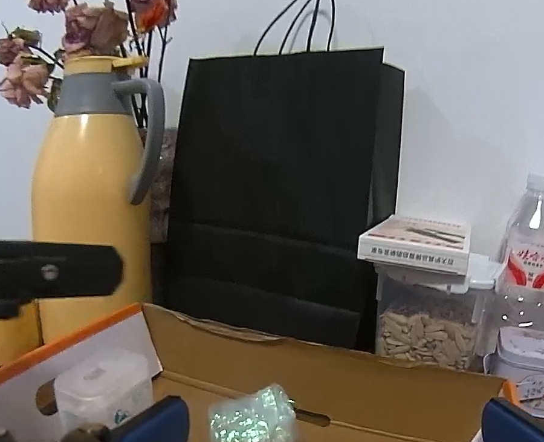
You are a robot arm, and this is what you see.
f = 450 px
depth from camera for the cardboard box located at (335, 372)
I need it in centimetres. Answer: about 33.5cm
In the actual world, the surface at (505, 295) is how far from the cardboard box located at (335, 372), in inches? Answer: about 8.9in
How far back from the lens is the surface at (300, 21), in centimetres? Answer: about 56.6cm
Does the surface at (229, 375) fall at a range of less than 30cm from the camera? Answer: no
